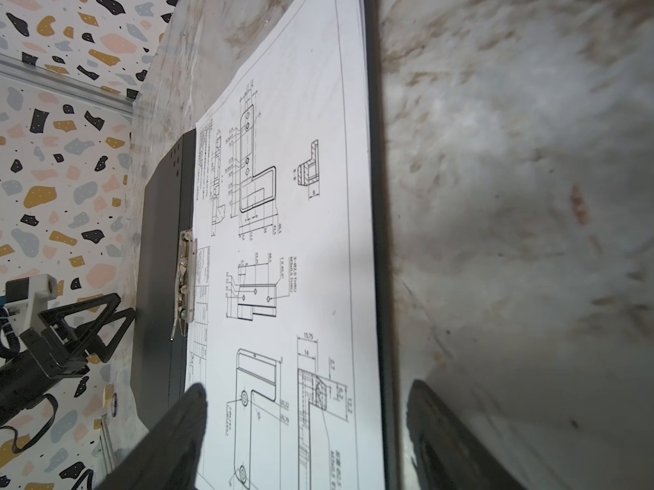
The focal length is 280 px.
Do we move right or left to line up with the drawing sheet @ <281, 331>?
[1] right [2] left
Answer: [2]
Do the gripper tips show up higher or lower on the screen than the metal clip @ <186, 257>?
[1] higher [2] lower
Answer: [2]
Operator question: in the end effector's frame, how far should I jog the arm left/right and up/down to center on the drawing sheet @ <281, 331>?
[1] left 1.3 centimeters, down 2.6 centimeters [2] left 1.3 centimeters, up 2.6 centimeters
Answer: [1]
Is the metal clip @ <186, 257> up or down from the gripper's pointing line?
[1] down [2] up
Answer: [1]
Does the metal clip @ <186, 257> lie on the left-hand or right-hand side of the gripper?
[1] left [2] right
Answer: [1]
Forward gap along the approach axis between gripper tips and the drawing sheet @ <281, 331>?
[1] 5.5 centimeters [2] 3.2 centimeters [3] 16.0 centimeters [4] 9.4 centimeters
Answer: [1]
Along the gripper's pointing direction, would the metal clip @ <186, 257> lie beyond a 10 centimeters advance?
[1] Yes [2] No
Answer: [1]
